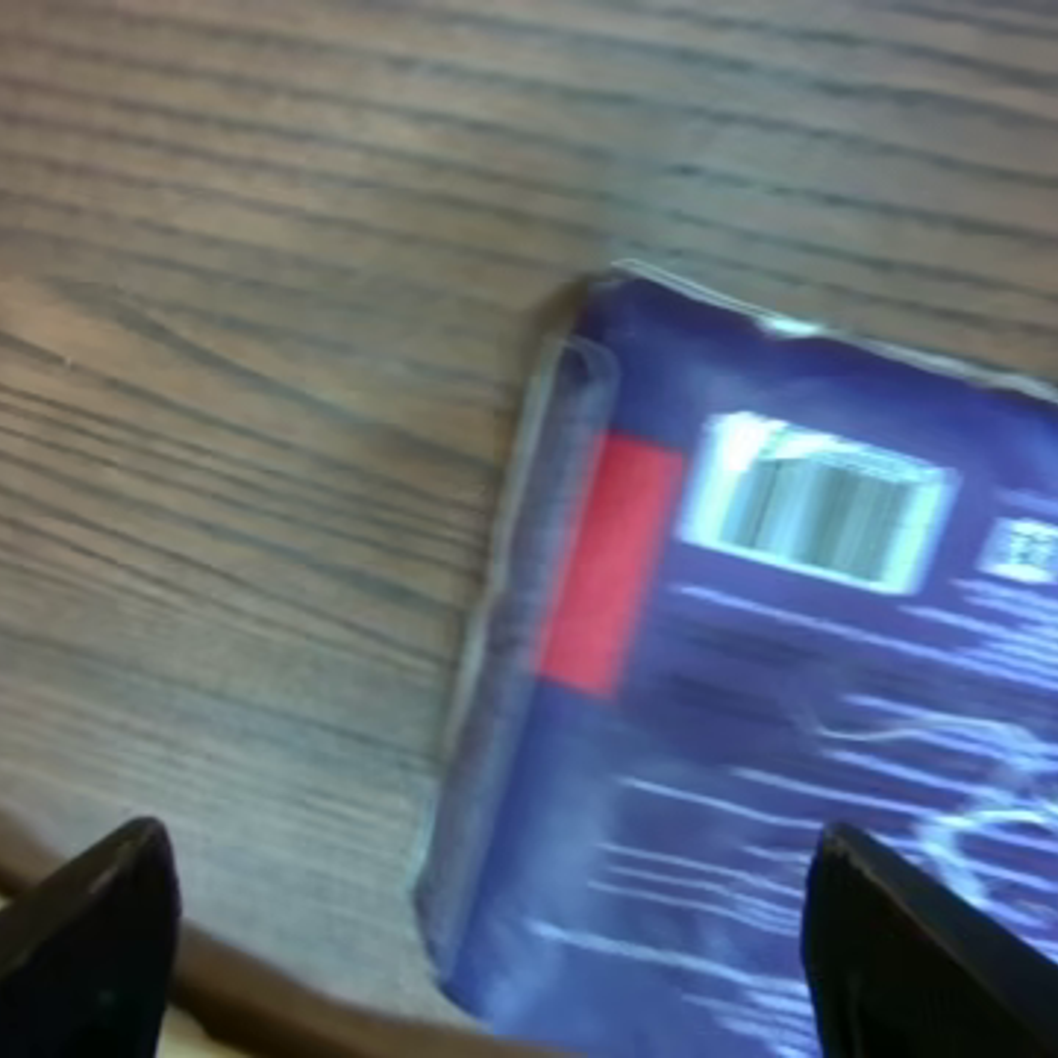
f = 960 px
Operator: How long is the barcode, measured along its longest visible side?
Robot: 34 millimetres
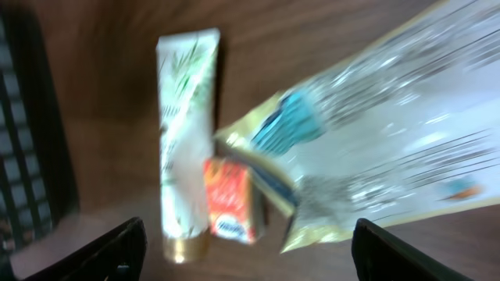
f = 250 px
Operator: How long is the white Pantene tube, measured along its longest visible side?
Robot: 208 millimetres
